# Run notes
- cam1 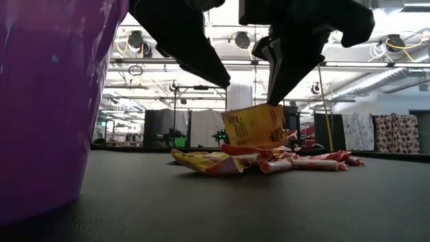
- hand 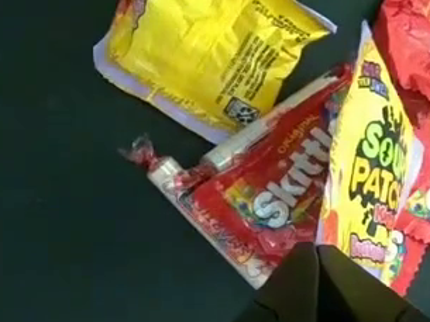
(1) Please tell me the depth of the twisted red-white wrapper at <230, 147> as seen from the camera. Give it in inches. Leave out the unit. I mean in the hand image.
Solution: 6.7
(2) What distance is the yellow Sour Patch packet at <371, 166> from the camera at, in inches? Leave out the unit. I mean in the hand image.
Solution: 5.2
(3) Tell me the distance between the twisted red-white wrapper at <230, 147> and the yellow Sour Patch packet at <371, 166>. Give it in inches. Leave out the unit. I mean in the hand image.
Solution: 2.2
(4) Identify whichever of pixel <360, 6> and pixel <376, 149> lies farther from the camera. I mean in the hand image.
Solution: pixel <360, 6>
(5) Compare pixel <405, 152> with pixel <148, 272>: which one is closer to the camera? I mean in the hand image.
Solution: pixel <405, 152>
